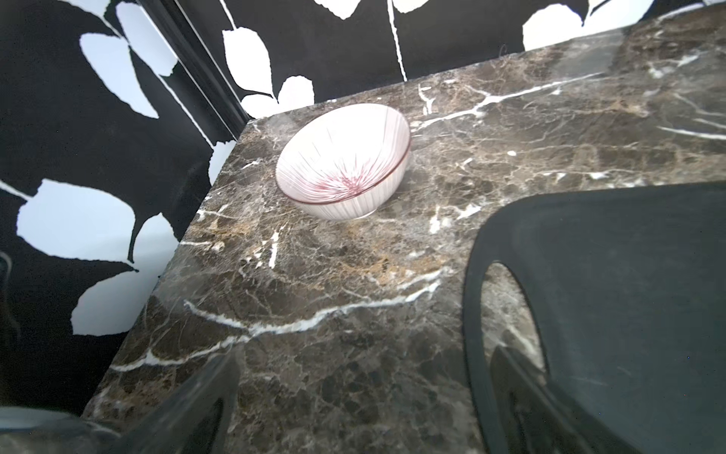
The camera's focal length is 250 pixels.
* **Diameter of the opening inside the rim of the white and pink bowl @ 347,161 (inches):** 4
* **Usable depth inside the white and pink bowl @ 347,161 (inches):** 2
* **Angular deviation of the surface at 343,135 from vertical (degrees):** 37
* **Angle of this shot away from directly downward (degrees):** 40
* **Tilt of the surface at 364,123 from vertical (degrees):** 32
